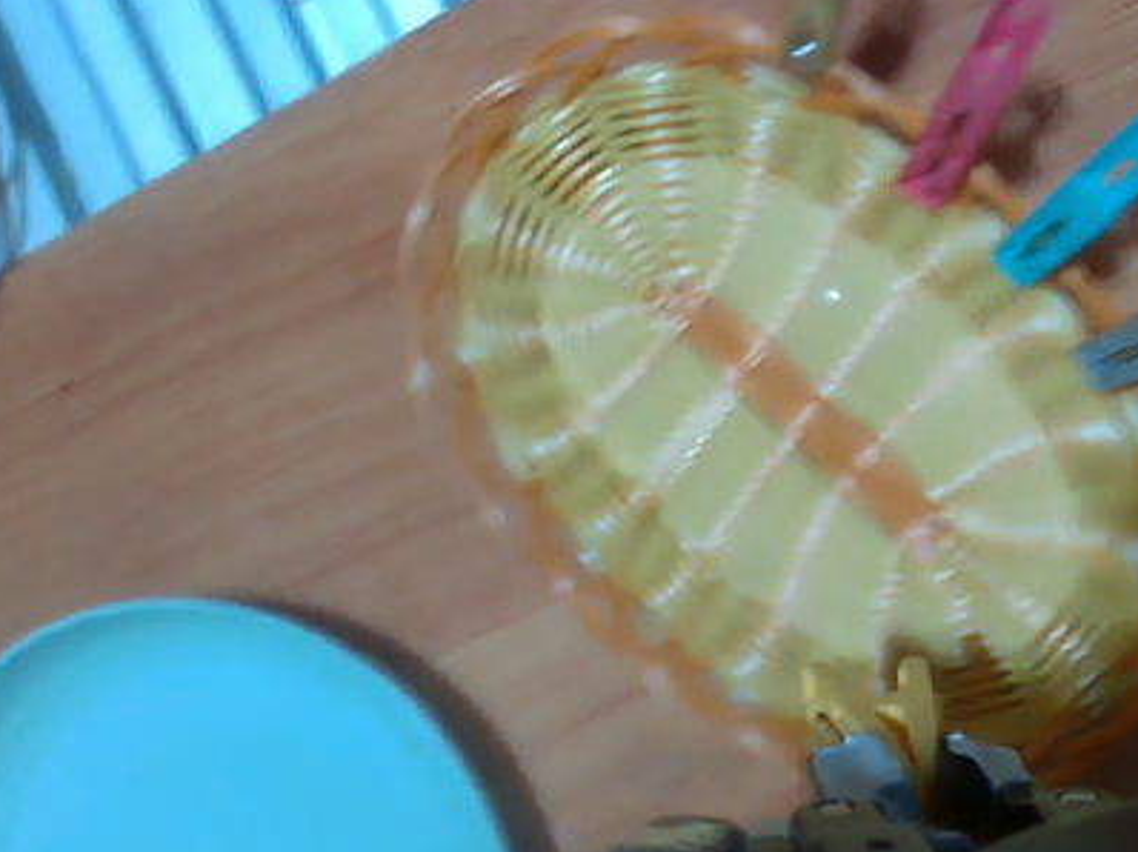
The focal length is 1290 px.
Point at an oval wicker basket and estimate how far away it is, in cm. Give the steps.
Position in the image: (804, 453)
Edges: (499, 83), (1109, 745)
Size in pixels = sqrt((1109 - 499)^2 + (745 - 83)^2) = 900 px
Actual size ≈ 21.9 cm
Distance = focal length * actual size / size in pixels = 1290 * 21.9 / 900 = 31.4 cm
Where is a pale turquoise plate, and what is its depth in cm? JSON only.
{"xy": [195, 824], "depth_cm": 39.3}
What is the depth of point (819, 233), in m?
0.338
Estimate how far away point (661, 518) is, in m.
0.348
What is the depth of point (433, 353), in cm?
33.2
